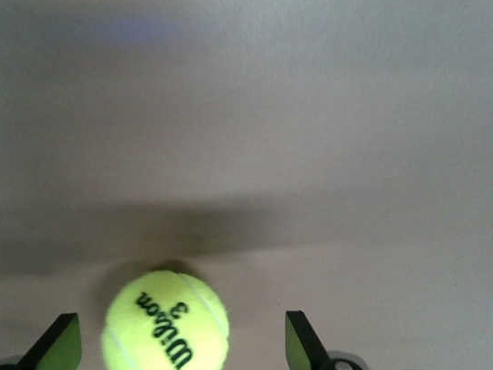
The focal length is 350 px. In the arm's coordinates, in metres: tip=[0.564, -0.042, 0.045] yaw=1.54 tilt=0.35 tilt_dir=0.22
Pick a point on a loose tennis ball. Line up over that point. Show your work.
Loose tennis ball: at (167, 337)
Spot straight below the gripper: (182, 302)
Error right in the picture ≈ -0.008 m
Error up in the picture ≈ -0.008 m
Picture right, in the arm's axes = (cos(yaw), sin(yaw)) = (cos(1.54), sin(1.54)) = (0.031, 1.000)
Picture up, in the arm's axes = (-sin(yaw), cos(yaw)) = (-1.000, 0.031)
Move = error right × picture right + error up × picture up = -0.008 × (0.031, 1.000) + (-0.008) × (-1.000, 0.031) = (0.008, -0.008) m
Target = tip + move = (0.564, -0.042) + (0.008, -0.008) = (0.572, -0.050) m
Length of the move = √(0.008² + (-0.008)²) = 0.011 m
Lined up before moving (within 0.02 m)? 0.011 < 0.02, so yes
